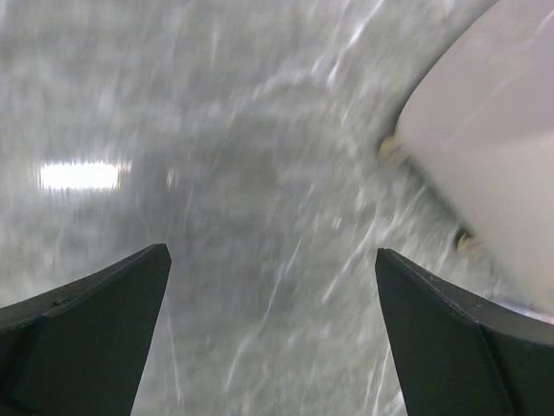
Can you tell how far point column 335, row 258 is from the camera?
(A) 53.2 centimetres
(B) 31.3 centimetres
(B) 31.3 centimetres
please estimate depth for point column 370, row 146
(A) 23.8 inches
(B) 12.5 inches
(B) 12.5 inches
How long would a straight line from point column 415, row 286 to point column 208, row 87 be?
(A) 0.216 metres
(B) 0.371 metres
(A) 0.216 metres
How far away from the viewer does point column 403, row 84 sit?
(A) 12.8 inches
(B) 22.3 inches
(A) 12.8 inches
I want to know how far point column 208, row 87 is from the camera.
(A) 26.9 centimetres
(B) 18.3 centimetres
(A) 26.9 centimetres
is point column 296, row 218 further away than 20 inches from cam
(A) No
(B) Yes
(A) No
